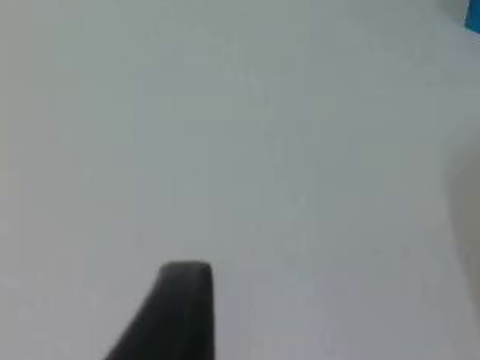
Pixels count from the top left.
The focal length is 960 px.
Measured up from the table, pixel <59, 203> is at 0 cm.
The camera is 39 cm above the table.
